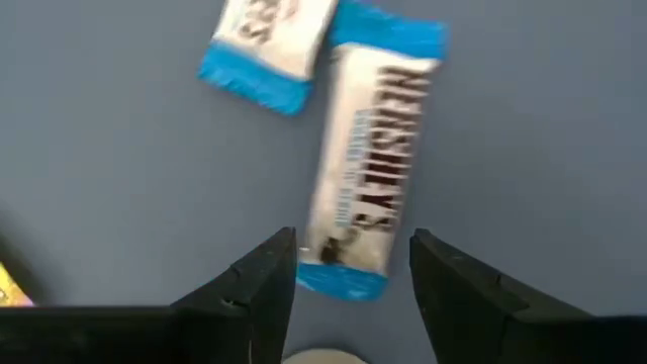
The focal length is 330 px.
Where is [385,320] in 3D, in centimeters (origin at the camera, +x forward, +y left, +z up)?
(12.6, -2.3, -5.3)

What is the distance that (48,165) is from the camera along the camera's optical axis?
0.123 metres

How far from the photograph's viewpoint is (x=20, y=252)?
0.439 feet

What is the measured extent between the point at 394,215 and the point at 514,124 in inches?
1.88

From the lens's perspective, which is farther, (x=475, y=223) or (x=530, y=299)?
(x=475, y=223)

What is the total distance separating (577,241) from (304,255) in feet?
0.309

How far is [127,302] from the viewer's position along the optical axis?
13.5 cm

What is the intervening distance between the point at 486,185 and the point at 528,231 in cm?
2.2

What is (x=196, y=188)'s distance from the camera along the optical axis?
12.0 centimetres

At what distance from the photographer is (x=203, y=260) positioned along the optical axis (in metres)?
0.127

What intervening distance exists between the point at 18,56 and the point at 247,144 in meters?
0.086

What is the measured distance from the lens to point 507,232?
113 millimetres

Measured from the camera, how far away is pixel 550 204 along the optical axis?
0.358 feet

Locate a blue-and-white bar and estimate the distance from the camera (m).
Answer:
[373,182], 0.104 m

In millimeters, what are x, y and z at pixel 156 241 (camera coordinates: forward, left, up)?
(127, 66, -22)

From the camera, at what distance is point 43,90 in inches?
4.57
